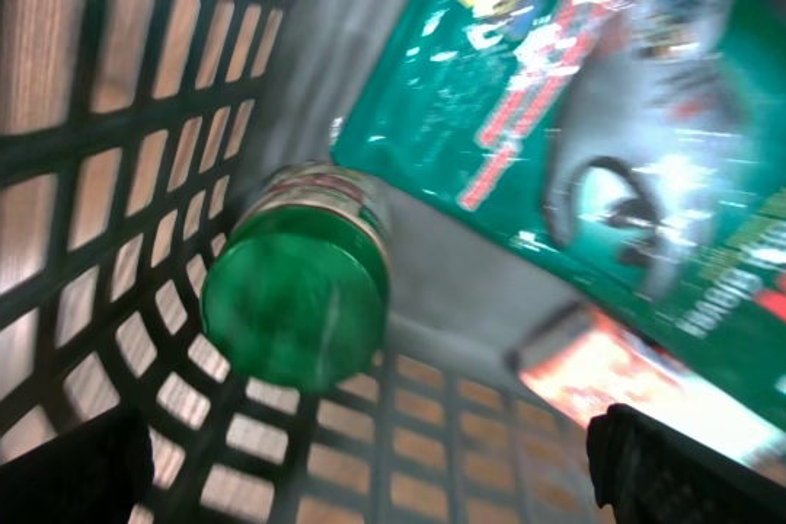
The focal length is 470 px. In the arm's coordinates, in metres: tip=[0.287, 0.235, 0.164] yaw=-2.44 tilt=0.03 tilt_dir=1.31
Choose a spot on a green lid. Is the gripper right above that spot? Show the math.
Green lid: at (296, 284)
Spot straight below the gripper: (380, 260)
Gap right in the image ≈ -0.027 m
Gap up in the image ≈ -0.004 m
Image right, in the arm's axes = (cos(yaw), sin(yaw)) = (cos(-2.44), sin(-2.44)) = (-0.764, -0.645)
Image up, in the arm's axes = (-sin(yaw), cos(yaw)) = (0.645, -0.764)
Move = gap right * image right + gap up * image up = -0.027 * (-0.764, -0.645) + (-0.004) * (0.645, -0.764) = (0.018, 0.020) m
New position = tip + move = (0.287, 0.235) + (0.018, 0.020) = (0.305, 0.255) m
Length of the move = sqrt(0.018^2 + 0.020^2) = 0.027 m
Lined up (within 0.02 m)? 0.027 >= 0.02, so no
